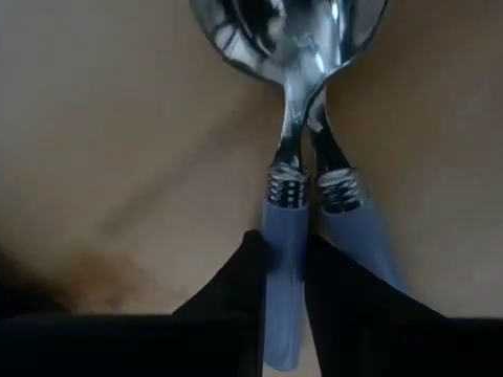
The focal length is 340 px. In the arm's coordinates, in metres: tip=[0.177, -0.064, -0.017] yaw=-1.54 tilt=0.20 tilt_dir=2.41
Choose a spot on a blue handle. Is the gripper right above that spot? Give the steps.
Blue handle: pixel (284, 221)
Going straight down, the gripper lands at: (289, 250)
Error right in the image ~ -0.001 m
Error up in the image ~ 0.019 m
Image right, in the arm's axes = (cos(yaw), sin(yaw)) = (cos(-1.54), sin(-1.54)) = (0.031, -1.000)
Image up, in the arm's axes = (-sin(yaw), cos(yaw)) = (1.000, 0.031)
Move = error right * image right + error up * image up = -0.001 * (0.031, -1.000) + 0.019 * (1.000, 0.031) = (0.019, 0.002) m
Target = tip + move = (0.177, -0.064) + (0.019, 0.002) = (0.196, -0.062) m
Distance to move = sqrt(0.019**2 + 0.002**2) = 0.019 m
Lined up (within 0.02 m)? 0.019 < 0.02, so yes
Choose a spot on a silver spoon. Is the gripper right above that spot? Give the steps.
Silver spoon: pixel (289, 41)
Going straight down, the gripper lands at: (289, 250)
Error right in the image ~ -0.001 m
Error up in the image ~ 0.063 m
Image right, in the arm's axes = (cos(yaw), sin(yaw)) = (cos(-1.54), sin(-1.54)) = (0.031, -1.000)
Image up, in the arm's axes = (-sin(yaw), cos(yaw)) = (1.000, 0.031)
Move = error right * image right + error up * image up = -0.001 * (0.031, -1.000) + 0.063 * (1.000, 0.031) = (0.063, 0.003) m
Target = tip + move = (0.177, -0.064) + (0.063, 0.003) = (0.240, -0.061) m
Distance to move = sqrt(0.063**2 + 0.003**2) = 0.063 m
Lined up (within 0.02 m)? 0.063 >= 0.02, so no
